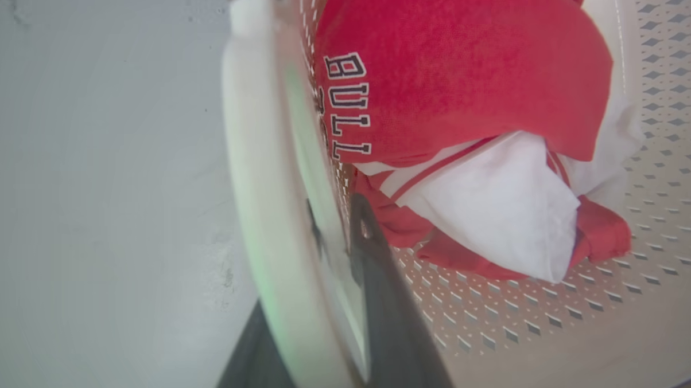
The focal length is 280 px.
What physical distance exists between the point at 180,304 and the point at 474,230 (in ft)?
0.861

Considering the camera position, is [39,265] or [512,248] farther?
[39,265]

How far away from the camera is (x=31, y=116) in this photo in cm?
21.2

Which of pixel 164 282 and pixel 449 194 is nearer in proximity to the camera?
pixel 449 194

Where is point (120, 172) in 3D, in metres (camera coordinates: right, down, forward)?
(-0.187, -0.018, 0.228)

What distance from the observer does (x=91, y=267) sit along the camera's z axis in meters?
0.246

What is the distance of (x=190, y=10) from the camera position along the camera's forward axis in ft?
0.663

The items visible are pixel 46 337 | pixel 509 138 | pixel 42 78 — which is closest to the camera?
pixel 509 138

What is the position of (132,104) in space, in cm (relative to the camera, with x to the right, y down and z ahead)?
(-16.9, -7.1, 21.6)

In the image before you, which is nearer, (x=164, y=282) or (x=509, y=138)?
(x=509, y=138)

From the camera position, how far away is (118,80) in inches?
8.30

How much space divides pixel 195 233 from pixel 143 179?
6.3cm

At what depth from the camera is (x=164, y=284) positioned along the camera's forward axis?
0.836 ft

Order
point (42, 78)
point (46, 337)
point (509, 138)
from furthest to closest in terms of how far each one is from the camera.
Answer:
point (46, 337) → point (42, 78) → point (509, 138)

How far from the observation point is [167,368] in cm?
27.8

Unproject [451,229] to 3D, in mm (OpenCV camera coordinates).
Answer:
(60, 20, 161)

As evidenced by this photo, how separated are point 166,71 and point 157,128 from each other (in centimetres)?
4.5

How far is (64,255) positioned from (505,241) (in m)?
0.350

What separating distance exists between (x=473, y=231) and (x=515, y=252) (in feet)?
0.073

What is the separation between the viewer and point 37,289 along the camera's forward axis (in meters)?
0.249

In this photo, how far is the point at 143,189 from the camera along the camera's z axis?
0.233 m

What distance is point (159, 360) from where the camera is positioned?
0.275 meters

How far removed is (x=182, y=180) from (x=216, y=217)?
0.042 metres
